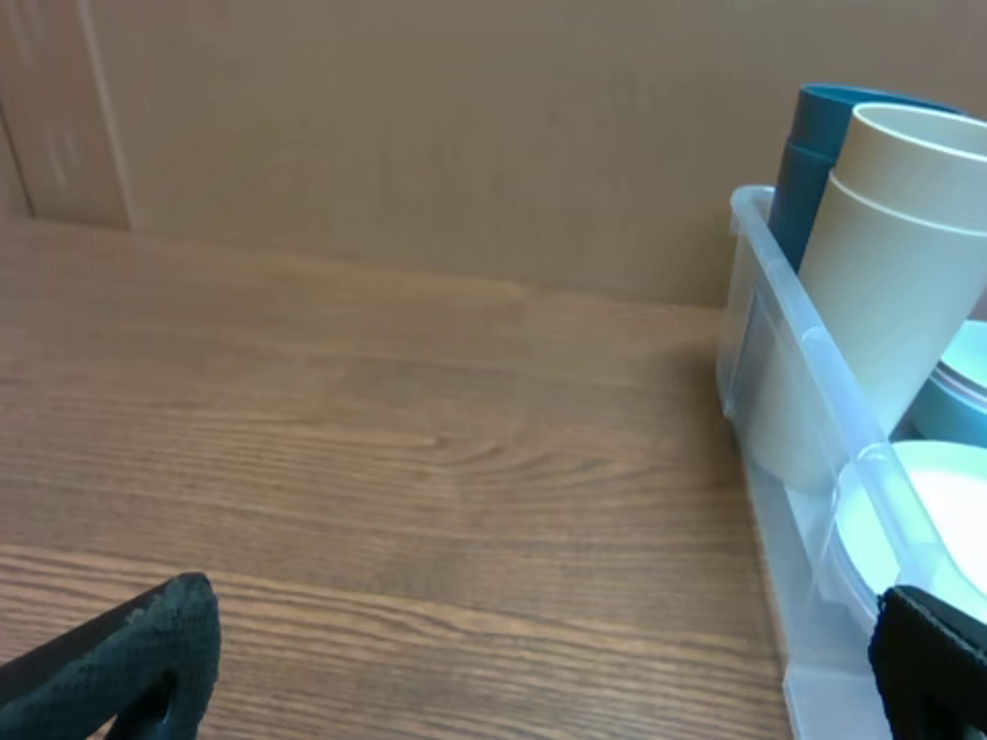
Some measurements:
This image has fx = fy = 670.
the beige cup near <953, 171> offset from gripper (L/R) = Right: 16.4 cm
EE vertical move in image to aim at the blue cup near <825, 101> = Up
fingertip plane to the beige cup near <953, 171> = 20.8 cm
remaining stroke from the fingertips to the blue cup near <825, 101> = 32.5 cm
the blue cup near <825, 101> left-right relation to gripper = Right
